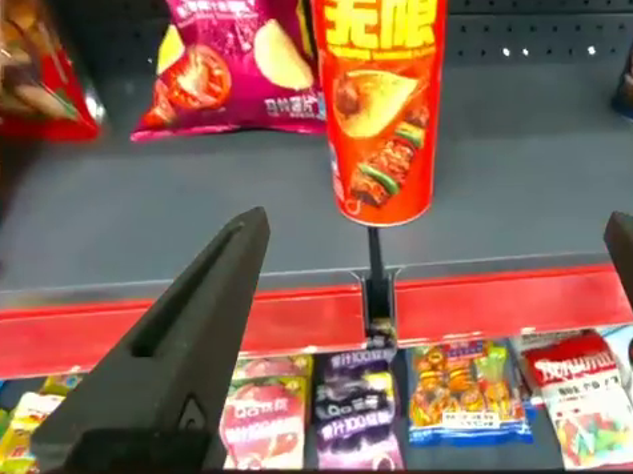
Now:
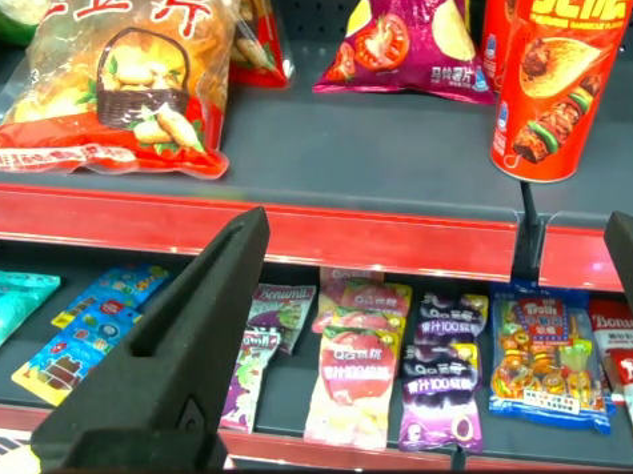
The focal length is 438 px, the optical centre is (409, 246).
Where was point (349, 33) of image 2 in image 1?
[161, 69]
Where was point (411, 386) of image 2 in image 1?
[325, 432]
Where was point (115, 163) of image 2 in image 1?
out of view
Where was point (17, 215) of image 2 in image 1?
out of view
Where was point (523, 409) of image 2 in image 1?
[443, 434]
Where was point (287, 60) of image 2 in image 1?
[94, 105]
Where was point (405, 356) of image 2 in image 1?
[316, 398]
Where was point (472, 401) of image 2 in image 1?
[391, 435]
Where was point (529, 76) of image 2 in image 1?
[345, 115]
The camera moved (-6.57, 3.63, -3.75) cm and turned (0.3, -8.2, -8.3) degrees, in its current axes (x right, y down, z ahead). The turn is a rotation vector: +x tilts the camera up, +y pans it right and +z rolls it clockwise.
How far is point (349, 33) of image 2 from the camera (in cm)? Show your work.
In image 1: (161, 69)
Lens distortion: small
With the camera's turn undone = (161, 69) rotated by (-0.3, 8.2, 8.3) degrees = (264, 55)
Disparity in x = 264 - 349 = -85 px
Pixels from centre = 264 - 409 = -145 px
Depth = (focal length · move right - pixels from centre · move ahead) / disparity = (438 · (-6.57) - (-145) · (-3.75)) / (-85) = (-2877.66 - 543.75) / (-85) = -3421.41 / (-85) = 40.3 cm
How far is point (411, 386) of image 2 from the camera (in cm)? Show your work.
In image 1: (325, 432)
Lens distortion: small
With the camera's turn undone = (325, 432) rotated by (-0.3, 8.2, 8.3) degrees = (363, 421)
Disparity in x = 363 - 411 = -48 px
Pixels from centre = 363 - 409 = -46 px
Depth = (focal length · move right - pixels from centre · move ahead) / disparity = (438 · (-6.57) - (-46) · (-3.75)) / (-48) = (-2877.66 - 172.5) / (-48) = -3050.16 / (-48) = 63.5 cm
